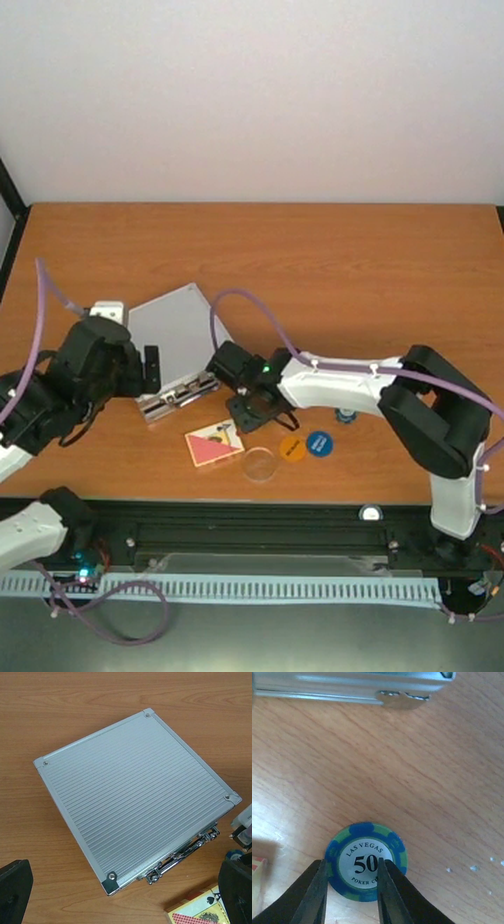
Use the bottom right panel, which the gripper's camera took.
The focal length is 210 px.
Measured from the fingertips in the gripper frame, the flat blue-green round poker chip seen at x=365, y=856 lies 0.6 cm right, 0.6 cm up and 0.3 cm forward.
